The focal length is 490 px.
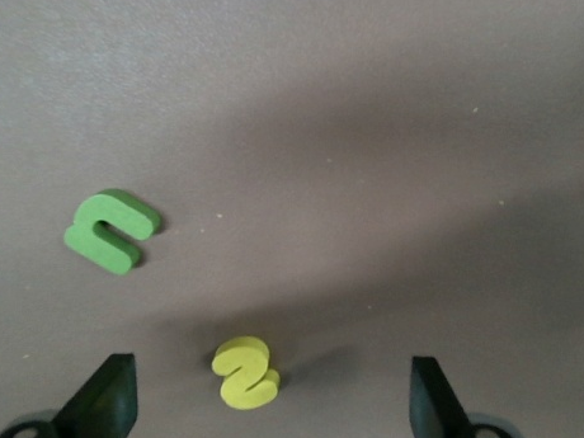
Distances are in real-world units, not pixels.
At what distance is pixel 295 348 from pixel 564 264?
0.10 m

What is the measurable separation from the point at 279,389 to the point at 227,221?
67 mm

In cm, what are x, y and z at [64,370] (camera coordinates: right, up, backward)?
(-8.4, -5.5, -18.6)

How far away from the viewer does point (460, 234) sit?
16.9 centimetres

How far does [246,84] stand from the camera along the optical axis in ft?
0.52

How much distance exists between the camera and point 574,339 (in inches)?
7.00

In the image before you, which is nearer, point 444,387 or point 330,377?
point 444,387

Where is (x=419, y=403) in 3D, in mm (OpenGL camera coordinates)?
(35, -51, -137)

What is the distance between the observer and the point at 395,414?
188mm

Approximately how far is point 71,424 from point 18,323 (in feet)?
0.26

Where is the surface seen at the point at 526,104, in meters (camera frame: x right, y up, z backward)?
(0.077, 0.038, -0.156)

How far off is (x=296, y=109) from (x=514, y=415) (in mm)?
141

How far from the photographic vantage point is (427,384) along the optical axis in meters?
0.13

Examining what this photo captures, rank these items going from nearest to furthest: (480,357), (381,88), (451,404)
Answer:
1. (451,404)
2. (381,88)
3. (480,357)

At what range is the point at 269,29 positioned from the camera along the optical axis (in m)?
0.15

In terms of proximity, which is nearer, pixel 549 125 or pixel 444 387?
pixel 444 387

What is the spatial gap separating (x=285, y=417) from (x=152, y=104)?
0.405ft

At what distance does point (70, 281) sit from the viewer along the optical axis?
17.7 centimetres

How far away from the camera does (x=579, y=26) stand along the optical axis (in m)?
0.15

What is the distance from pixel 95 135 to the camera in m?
0.16

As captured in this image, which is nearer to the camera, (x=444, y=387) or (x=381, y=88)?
(x=444, y=387)

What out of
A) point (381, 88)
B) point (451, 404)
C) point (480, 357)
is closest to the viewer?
point (451, 404)

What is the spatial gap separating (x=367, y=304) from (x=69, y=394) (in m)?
0.12
